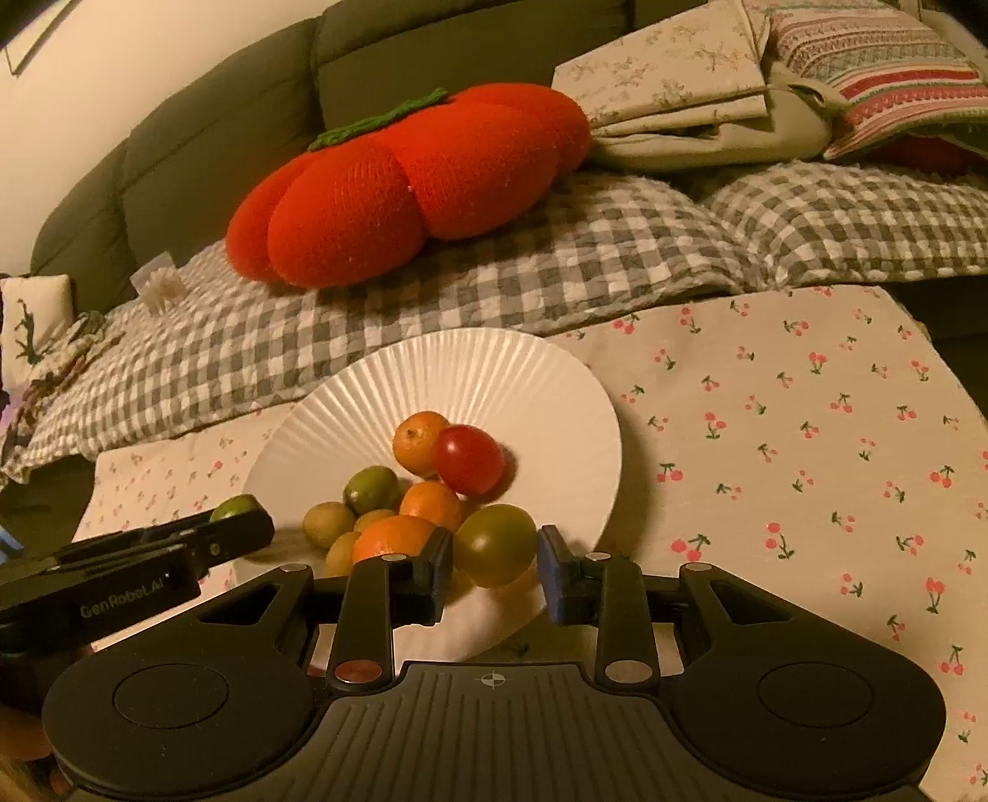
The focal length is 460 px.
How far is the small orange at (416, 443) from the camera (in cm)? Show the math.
Actual size ≈ 3.4 cm
Edge pixels: (409, 471), (426, 411)
Apparent size = sqrt((426 - 409)^2 + (471 - 411)^2) = 62 px
Depth = focal length * actual size / apparent size = 460 * 3.4 / 62 = 25.2 cm
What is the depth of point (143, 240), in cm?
77.1
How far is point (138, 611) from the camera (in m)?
0.107
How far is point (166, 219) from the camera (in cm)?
74.5
